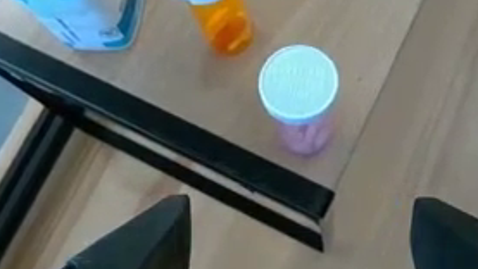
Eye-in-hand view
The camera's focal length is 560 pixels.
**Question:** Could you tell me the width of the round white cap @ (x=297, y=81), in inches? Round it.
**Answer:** 1in, roughly.

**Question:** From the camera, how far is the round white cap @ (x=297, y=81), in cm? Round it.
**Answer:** Maybe 19cm.

